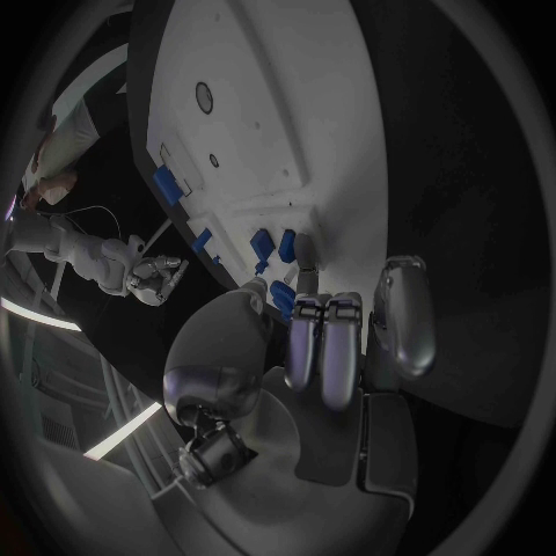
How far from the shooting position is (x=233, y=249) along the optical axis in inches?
10.64

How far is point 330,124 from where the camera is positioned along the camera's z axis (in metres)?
0.068

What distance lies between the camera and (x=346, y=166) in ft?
0.258

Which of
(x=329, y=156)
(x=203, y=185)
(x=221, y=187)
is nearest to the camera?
(x=329, y=156)

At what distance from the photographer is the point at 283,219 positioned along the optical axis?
5.12 inches

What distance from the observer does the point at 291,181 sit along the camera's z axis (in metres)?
0.099

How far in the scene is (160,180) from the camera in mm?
207

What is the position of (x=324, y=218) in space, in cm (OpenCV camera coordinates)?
(3.3, -3.7, 11.4)

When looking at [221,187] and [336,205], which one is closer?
[336,205]

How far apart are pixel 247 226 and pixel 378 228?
0.135m

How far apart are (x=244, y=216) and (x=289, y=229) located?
59mm

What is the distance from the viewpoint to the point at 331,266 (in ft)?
0.477

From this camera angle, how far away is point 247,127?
0.285 feet

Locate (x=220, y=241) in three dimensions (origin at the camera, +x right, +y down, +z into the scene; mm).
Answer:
(-104, -51, 257)

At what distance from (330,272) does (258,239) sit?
76 millimetres

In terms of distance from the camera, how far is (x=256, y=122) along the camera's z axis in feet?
0.264

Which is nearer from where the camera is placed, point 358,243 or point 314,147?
point 314,147

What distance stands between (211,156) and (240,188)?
0.134 ft

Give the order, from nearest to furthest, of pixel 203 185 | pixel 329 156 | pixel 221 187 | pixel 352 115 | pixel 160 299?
pixel 352 115 → pixel 329 156 → pixel 221 187 → pixel 203 185 → pixel 160 299

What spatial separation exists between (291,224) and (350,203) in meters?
0.051

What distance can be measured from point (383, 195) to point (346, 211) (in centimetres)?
2.8

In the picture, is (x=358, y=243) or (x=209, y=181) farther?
(x=209, y=181)

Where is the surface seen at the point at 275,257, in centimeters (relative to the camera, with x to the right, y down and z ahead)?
(-0.8, -2.0, 18.6)
